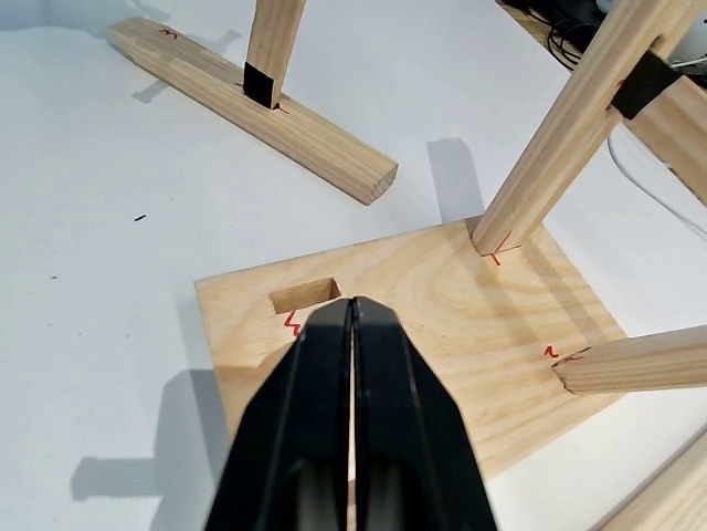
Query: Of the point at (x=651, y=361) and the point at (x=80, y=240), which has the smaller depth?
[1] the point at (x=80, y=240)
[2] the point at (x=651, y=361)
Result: 2
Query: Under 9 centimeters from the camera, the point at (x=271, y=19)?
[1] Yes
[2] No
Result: 2
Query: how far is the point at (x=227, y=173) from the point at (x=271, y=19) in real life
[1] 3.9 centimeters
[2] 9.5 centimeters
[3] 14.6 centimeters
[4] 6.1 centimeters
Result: 2
